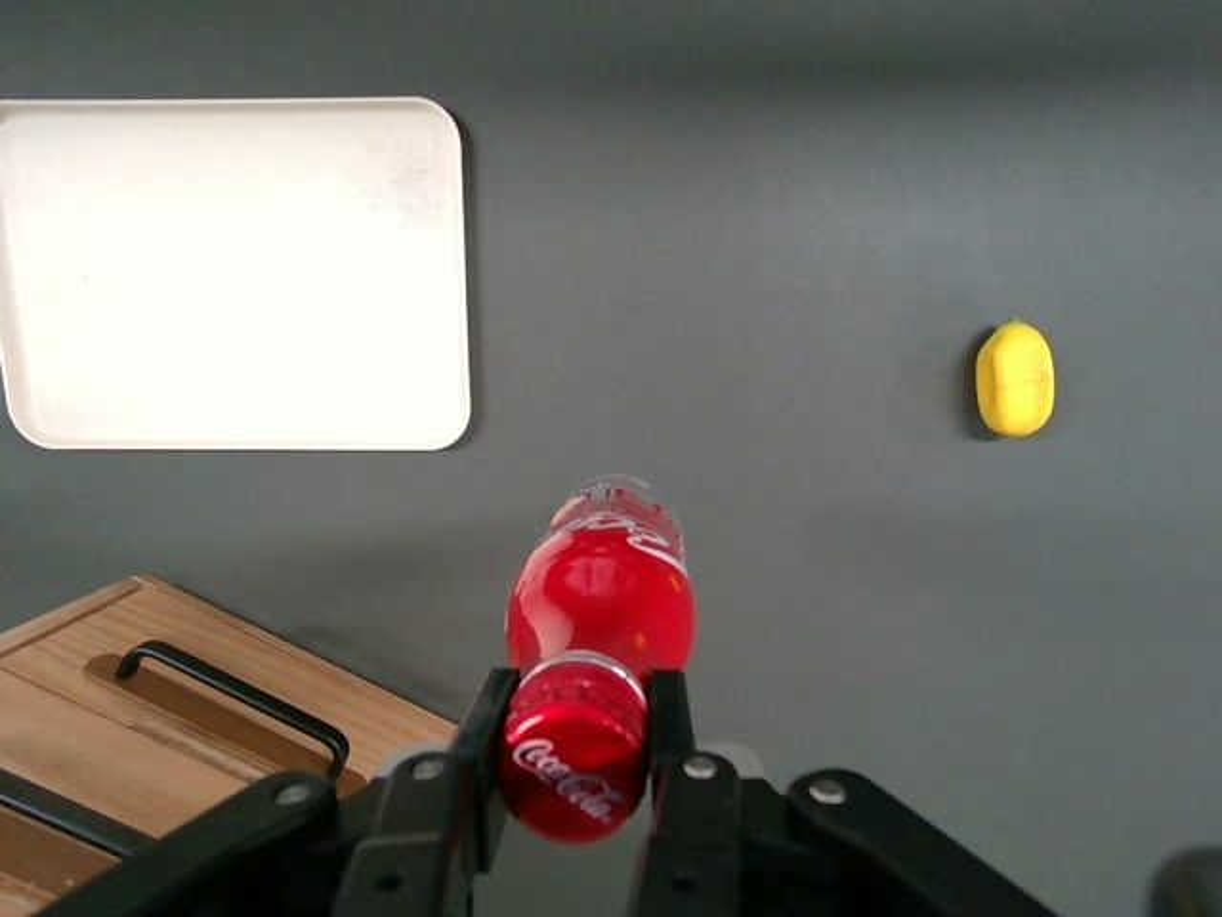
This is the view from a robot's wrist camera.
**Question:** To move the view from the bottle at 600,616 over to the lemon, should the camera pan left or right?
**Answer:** Right

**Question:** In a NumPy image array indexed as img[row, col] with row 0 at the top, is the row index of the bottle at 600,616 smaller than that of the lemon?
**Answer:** No

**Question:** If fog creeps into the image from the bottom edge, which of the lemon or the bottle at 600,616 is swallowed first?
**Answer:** The bottle

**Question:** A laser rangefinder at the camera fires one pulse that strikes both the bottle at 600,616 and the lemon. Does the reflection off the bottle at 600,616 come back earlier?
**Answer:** Yes

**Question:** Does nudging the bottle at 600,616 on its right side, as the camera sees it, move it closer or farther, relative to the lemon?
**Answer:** Farther

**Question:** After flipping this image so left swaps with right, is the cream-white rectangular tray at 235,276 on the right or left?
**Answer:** Right

